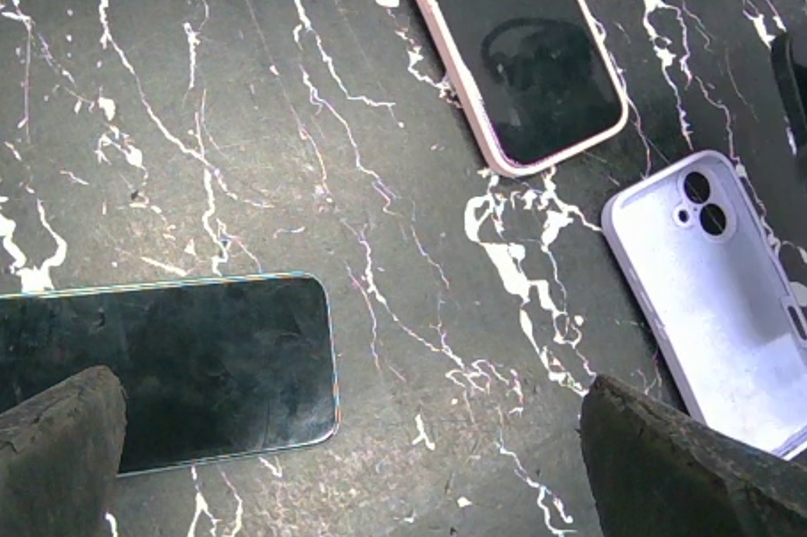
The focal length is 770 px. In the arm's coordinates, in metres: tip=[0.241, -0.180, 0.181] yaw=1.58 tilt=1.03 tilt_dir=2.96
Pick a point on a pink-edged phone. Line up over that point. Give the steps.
Pink-edged phone: at (497, 7)
Going straight down, the gripper lands at: (235, 388)
Offset right in the picture ≈ 0.112 m
Offset up in the picture ≈ 0.168 m
Picture right, in the arm's axes = (cos(yaw), sin(yaw)) = (cos(1.58), sin(1.58)) = (-0.009, 1.000)
Picture up, in the arm's axes = (-sin(yaw), cos(yaw)) = (-1.000, -0.009)
Move = offset right · picture right + offset up · picture up = 0.112 · (-0.009, 1.000) + 0.168 · (-1.000, -0.009) = (-0.169, 0.110) m
Target = tip + move = (0.241, -0.180) + (-0.169, 0.110) = (0.072, -0.070) m
Distance to move = √((-0.169)² + 0.110²) = 0.202 m
Lined up already (within 0.02 m)? 0.202 ≥ 0.02, so no
